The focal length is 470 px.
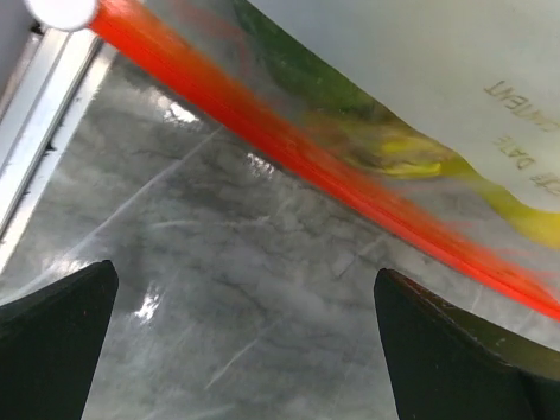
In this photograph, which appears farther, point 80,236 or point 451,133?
point 80,236

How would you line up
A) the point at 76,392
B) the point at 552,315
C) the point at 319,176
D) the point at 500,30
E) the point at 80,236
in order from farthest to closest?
the point at 552,315, the point at 80,236, the point at 319,176, the point at 76,392, the point at 500,30

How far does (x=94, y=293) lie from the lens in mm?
130

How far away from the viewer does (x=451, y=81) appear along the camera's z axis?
10.5 cm

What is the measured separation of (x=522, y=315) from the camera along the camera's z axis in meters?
0.206

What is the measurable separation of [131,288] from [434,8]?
0.469 ft

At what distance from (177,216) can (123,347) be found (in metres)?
0.057

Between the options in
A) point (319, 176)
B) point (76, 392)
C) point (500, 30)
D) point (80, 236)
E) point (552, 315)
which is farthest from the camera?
point (552, 315)

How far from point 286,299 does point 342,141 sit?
78mm

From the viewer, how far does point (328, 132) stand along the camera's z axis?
0.139 m

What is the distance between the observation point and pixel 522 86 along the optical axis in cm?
10.4

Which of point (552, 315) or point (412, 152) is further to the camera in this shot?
point (552, 315)

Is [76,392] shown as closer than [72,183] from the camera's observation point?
Yes

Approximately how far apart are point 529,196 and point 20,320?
0.132m

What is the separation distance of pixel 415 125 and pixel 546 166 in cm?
3.6

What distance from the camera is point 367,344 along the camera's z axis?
19.7 cm

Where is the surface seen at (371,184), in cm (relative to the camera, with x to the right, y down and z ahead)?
(2.9, -0.8, 15.1)

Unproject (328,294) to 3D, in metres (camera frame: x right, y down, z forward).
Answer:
(0.020, 0.035, 0.192)

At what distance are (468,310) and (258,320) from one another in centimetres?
9.1

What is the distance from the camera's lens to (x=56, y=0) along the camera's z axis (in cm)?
10.3

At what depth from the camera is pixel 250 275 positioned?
18.6 cm

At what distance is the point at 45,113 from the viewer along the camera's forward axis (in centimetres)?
17.0

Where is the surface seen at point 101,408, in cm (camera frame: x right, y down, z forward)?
(-7.3, 8.2, 18.5)
